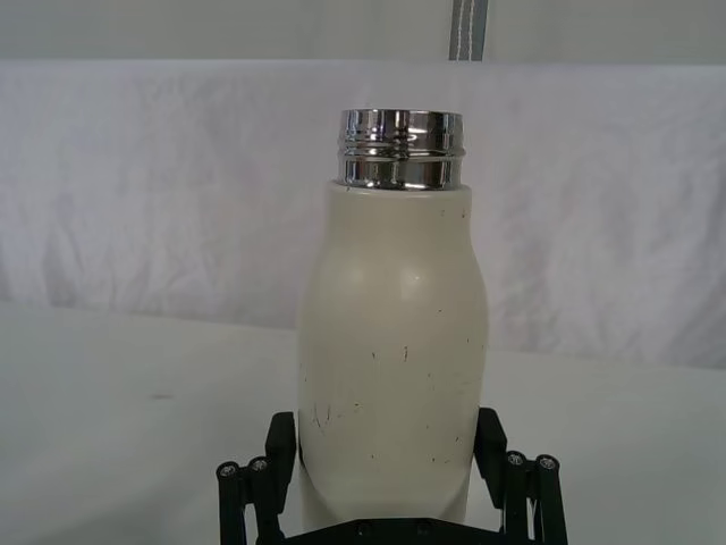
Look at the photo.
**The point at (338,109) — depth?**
20.4 inches

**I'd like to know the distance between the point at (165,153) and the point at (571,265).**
20.4 inches

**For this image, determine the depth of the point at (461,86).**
19.4 inches

